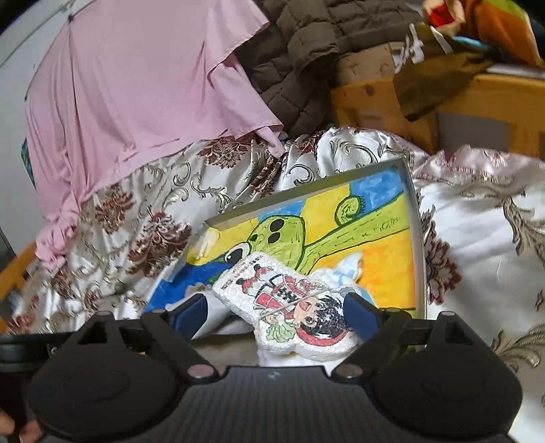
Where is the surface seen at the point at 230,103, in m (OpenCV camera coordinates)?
(-0.128, -0.377, 0.635)

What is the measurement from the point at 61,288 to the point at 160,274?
32.3 centimetres

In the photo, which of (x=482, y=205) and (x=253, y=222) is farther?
(x=253, y=222)

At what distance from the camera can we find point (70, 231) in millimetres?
691

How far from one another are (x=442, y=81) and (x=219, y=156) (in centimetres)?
52.8

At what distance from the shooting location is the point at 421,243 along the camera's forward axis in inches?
7.27

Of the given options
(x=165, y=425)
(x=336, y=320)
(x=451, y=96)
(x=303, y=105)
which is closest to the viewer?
(x=165, y=425)

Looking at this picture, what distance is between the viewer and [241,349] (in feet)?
0.692

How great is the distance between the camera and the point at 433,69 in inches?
9.10

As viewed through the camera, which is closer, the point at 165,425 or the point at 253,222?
the point at 165,425

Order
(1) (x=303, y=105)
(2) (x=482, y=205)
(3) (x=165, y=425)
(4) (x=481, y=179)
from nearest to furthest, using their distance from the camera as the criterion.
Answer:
(3) (x=165, y=425), (2) (x=482, y=205), (4) (x=481, y=179), (1) (x=303, y=105)

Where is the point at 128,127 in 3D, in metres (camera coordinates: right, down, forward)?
(-0.579, -0.429, 0.802)

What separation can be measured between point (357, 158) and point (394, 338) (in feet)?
1.169

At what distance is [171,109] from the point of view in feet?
2.753

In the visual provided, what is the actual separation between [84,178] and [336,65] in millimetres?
1028

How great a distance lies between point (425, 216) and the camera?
0.701 feet

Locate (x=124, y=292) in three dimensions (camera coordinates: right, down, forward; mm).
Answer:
(-335, 123, 478)

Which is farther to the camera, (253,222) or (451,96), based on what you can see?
(253,222)

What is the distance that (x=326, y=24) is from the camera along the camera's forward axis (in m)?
0.401

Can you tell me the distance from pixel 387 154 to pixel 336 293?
0.264 metres

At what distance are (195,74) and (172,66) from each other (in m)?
0.107

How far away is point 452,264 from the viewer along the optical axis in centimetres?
17.2

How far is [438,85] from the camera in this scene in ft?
0.795
